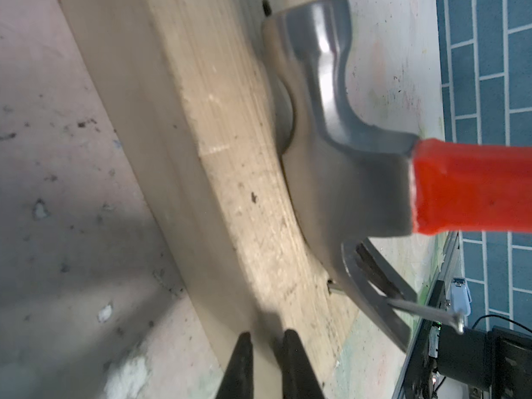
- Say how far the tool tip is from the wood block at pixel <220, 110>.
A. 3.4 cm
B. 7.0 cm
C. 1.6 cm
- B.
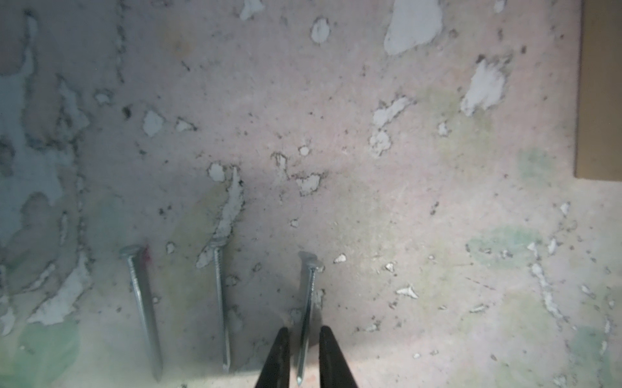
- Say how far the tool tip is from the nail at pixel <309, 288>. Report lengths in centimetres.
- 1.9 cm
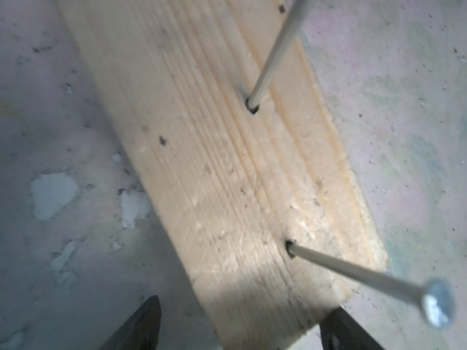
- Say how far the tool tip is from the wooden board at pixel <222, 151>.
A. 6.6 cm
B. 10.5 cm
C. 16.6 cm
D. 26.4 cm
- A.
